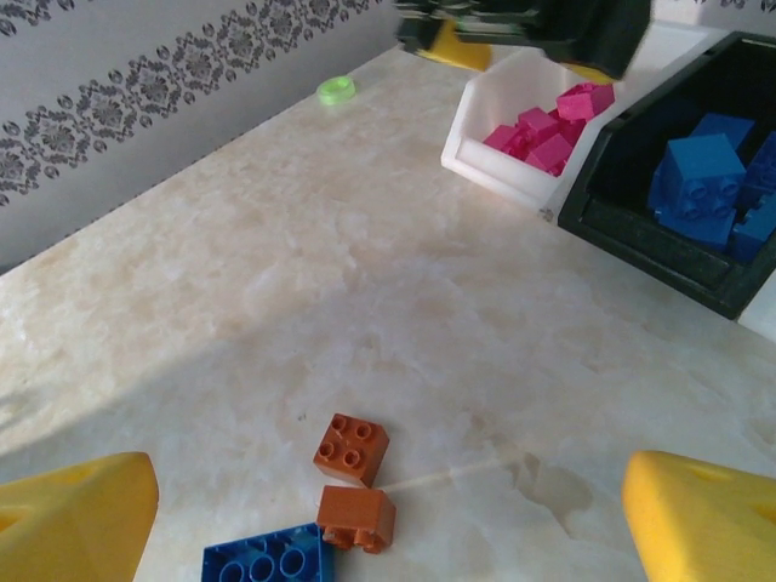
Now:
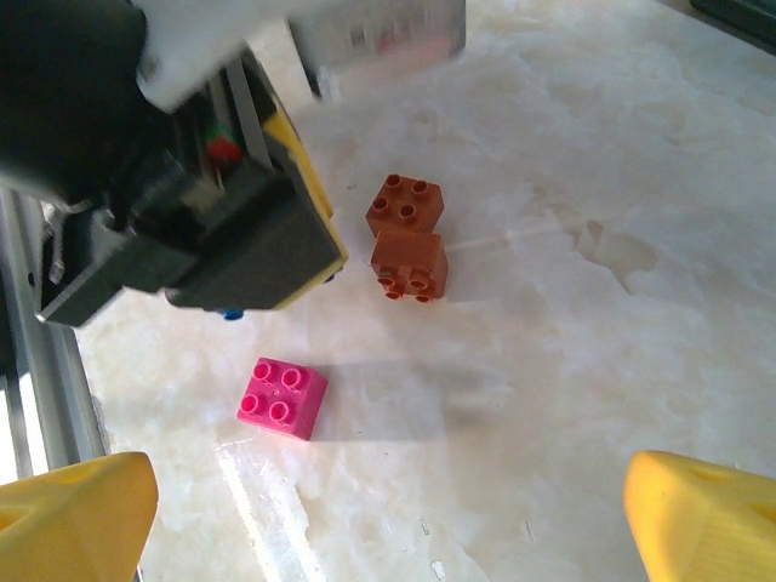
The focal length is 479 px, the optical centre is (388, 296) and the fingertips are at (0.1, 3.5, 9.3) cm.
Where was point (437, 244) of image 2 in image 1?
[380, 499]
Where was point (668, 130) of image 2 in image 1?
[587, 356]
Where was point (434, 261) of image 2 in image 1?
[379, 517]
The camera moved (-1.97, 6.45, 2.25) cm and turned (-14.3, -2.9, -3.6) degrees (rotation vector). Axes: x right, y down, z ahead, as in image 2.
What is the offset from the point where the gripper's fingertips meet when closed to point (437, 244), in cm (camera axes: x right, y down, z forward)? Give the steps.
In image 1: (380, 499)
Lens distortion: small
With the camera's turn undone = (380, 499) rotated by (14.3, 2.9, 3.6) degrees = (396, 369)
Parallax in y = 369 - 244 = 125 px
Pixels from centre = 369 - 296 = 73 px
Depth = (focal length × move down - pixels from centre × move ahead) / parallax = (479 × 6.45 - 73 × 2.25) / 125 = (3089.55 - 164.25) / 125 = 2925.3 / 125 = 23.4 cm
Right of the camera = (x - centre x) × depth / focal length = (437 - 388) × 23.4 / 479 = 2.4 cm
Down from the camera = (y - centre y) × depth / focal length = (244 - 296) × 23.4 / 479 = -2.5 cm
From the fingertips = (right, down, depth) - fingertips = (2.4, -2.5, 23.4) - (0.1, 3.5, 9.3) = (2.3, -6.0, 14.1) cm
Between the fingers? no
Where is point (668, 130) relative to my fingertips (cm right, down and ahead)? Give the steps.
In image 1: (587, 356)
Lens distortion: small
With the camera's turn undone = (587, 356) rotated by (14.3, 2.9, 3.6) degrees = (615, 249)
Parallax in y = 249 - 130 = 119 px
Pixels from centre = 249 - 296 = -47 px
Depth = (focal length × move down - pixels from centre × move ahead) / parallax = (479 × 6.45 - (-47) × 2.25) / 119 = (3089.55 - (-105.75)) / 119 = 3195.3 / 119 = 26.9 cm
Right of the camera ≈ 16.0 cm
Down from the camera ≈ -9.4 cm
From the fingertips = (right, down, depth) - fingertips = (16.0, -9.4, 26.9) - (0.1, 3.5, 9.3) = (15.9, -12.9, 17.6) cm
Between the fingers? no
